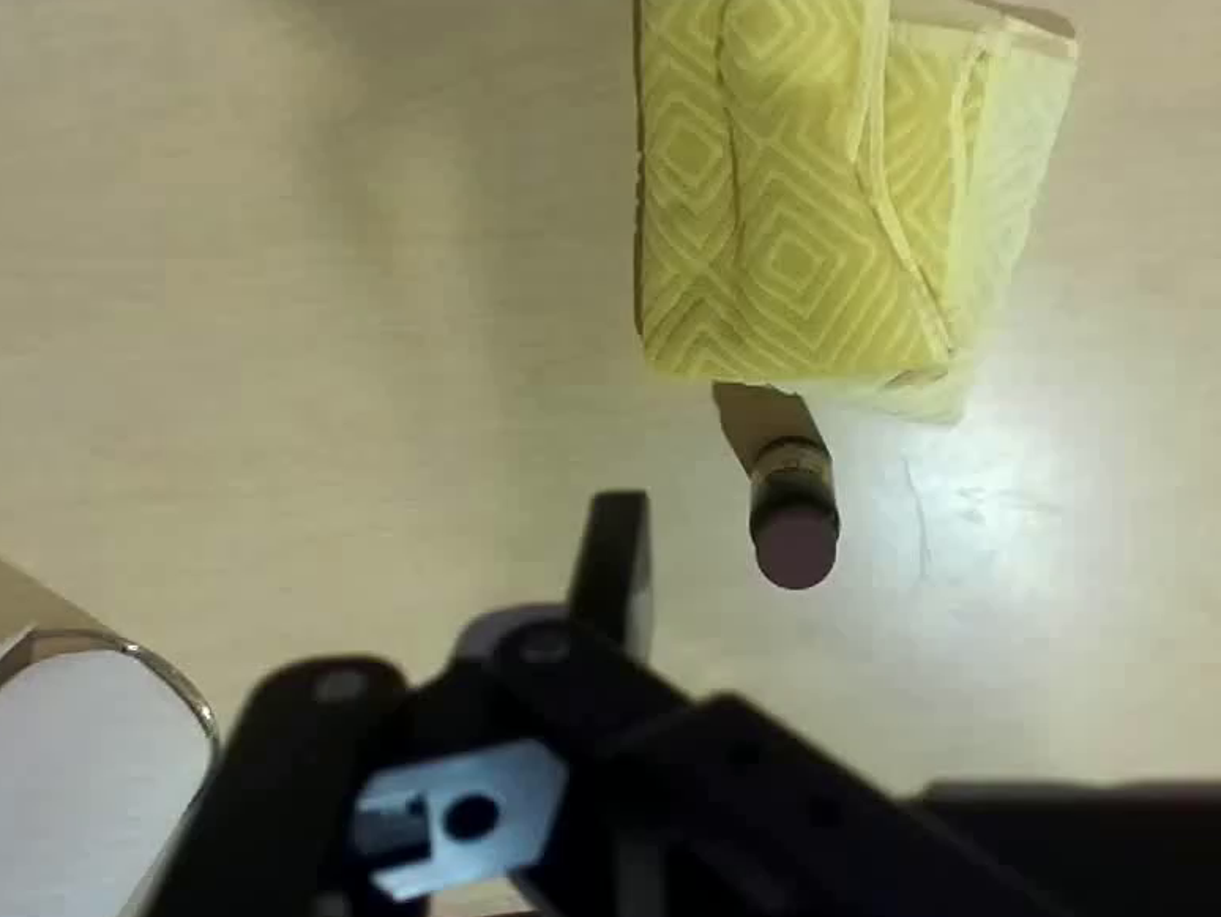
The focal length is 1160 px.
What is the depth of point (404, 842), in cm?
11.2
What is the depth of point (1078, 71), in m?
0.564
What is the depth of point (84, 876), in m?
0.589
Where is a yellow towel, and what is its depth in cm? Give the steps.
Position in the image: (854, 97)
Endpoints: (642, 118), (1038, 186)
Size in pixels = √((1038 - 642)² + (186 - 118)²) = 402 px
Physical size ≈ 19.5 cm
Depth = focal length · physical size / size in pixels = 1160 · 19.5 / 402 = 56.3 cm
